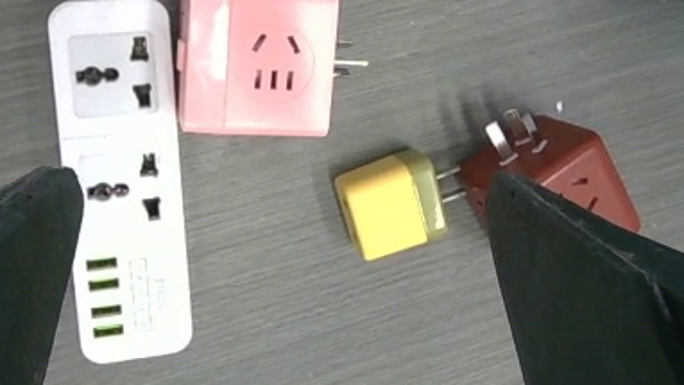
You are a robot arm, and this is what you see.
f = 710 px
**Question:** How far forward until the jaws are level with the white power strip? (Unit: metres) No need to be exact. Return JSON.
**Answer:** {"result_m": 0.08}

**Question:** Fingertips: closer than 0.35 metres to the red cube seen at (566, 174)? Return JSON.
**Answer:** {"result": true}

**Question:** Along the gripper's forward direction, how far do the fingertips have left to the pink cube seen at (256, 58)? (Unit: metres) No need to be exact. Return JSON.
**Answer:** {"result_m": 0.11}

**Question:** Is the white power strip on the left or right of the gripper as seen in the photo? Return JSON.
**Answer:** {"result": "left"}

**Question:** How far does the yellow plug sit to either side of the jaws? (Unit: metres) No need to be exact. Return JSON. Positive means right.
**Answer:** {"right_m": 0.05}

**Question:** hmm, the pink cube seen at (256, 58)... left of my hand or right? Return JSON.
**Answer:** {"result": "left"}

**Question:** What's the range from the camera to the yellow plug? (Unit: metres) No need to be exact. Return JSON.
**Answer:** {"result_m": 0.33}

